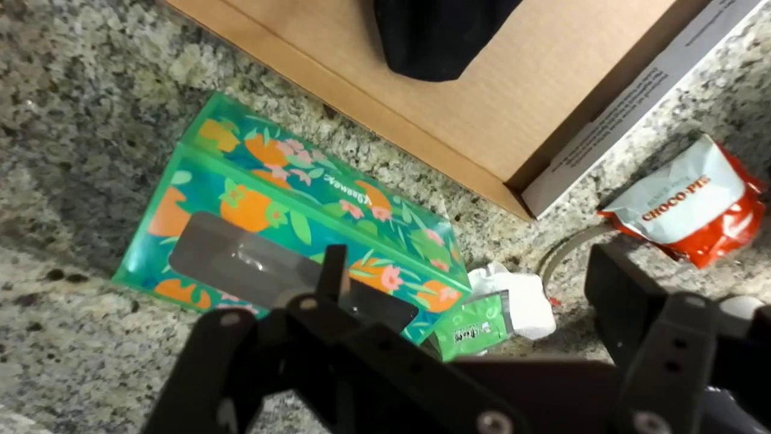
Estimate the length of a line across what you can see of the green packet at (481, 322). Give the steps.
True size ≈ 7.9 cm
Opposite edges: (436, 344), (508, 309)
Apparent size = √((508 − 436)² + (344 − 309)²) = 80 px
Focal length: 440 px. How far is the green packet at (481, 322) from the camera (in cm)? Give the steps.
Distance from the camera = focal length × true size / apparent size = 440 × 7.9 / 80 = 43.5 cm
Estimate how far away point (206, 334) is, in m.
0.101
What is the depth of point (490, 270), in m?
0.427
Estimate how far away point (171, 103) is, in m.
0.329
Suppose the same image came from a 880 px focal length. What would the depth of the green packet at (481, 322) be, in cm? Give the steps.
Distance from the camera = focal length × true size / apparent size = 880 × 7.9 / 80 = 86.9 cm
